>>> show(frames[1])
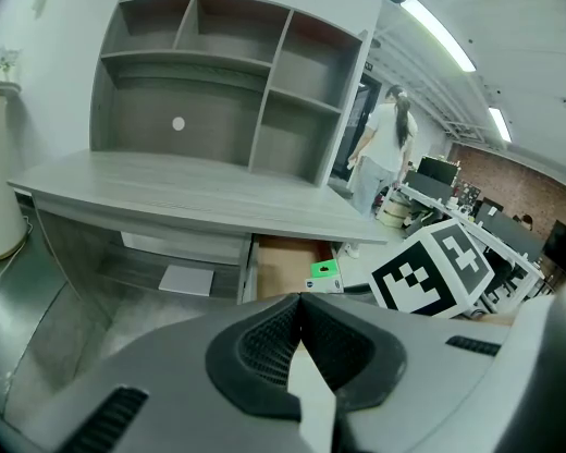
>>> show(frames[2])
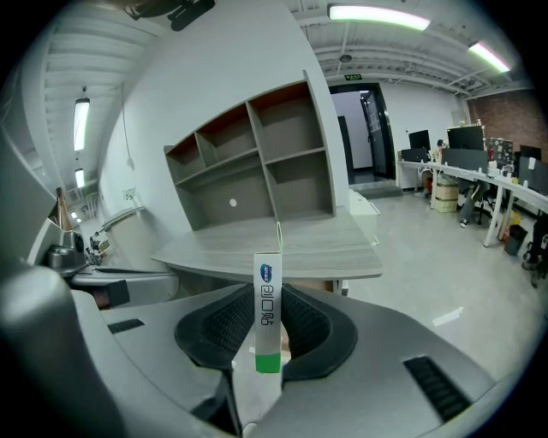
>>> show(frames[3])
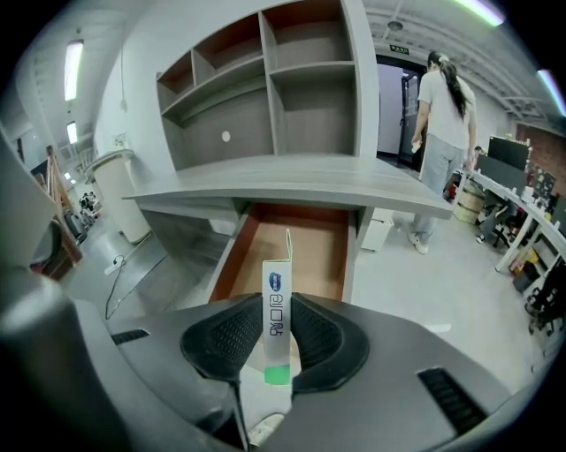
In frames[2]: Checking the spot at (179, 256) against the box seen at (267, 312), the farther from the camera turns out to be the spot at (179, 256).
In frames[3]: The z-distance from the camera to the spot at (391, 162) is 261.0 cm.
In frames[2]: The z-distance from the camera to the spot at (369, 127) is 262.3 cm.
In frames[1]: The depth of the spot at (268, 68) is 36.8 cm.
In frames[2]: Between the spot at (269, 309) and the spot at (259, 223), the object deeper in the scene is the spot at (259, 223).
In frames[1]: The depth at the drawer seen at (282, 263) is 39.1 cm.
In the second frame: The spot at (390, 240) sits 124.6 cm from the camera.
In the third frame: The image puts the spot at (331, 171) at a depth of 18.4 cm.
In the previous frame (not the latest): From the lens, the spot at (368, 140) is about 279.5 cm away.
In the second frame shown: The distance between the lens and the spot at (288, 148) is 57.5 cm.
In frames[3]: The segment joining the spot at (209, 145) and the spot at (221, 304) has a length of 79.5 cm.
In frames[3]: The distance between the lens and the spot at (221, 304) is 7.8 cm.
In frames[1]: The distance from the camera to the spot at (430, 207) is 197.4 cm.
